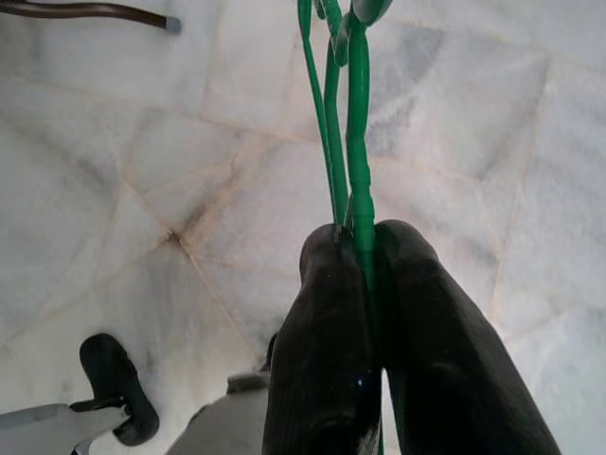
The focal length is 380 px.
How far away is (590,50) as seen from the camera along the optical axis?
25.57 inches

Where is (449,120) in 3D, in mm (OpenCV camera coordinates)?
(252, -176, 650)

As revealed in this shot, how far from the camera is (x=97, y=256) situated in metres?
0.666

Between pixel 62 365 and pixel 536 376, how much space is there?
0.794 meters

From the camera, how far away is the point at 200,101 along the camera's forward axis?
0.680m

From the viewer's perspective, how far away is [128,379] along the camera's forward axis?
62.6 centimetres

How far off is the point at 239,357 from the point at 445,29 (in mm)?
669

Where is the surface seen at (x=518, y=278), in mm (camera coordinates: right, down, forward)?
(358, 91, 625)

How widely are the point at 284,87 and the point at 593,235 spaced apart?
578 millimetres

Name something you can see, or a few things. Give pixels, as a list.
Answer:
- green hanger (347, 122)

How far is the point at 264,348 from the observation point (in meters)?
0.631

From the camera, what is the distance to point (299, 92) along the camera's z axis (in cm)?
66.7

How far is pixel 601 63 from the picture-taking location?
0.647 metres

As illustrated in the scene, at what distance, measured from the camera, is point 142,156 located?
678 millimetres

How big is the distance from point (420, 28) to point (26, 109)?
754 mm
